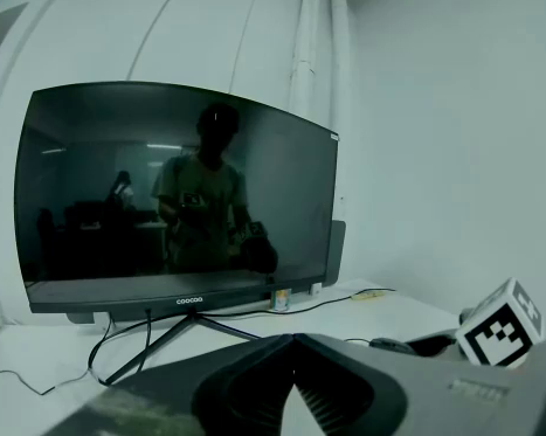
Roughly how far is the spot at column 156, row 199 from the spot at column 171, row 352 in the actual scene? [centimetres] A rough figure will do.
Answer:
27 cm.
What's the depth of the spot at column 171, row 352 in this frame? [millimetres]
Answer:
247 mm.
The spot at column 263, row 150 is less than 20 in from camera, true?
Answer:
Yes.
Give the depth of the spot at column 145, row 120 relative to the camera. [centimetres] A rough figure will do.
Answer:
23 cm.
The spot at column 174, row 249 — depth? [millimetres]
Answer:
257 mm.
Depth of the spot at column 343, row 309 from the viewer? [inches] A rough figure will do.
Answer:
17 in.
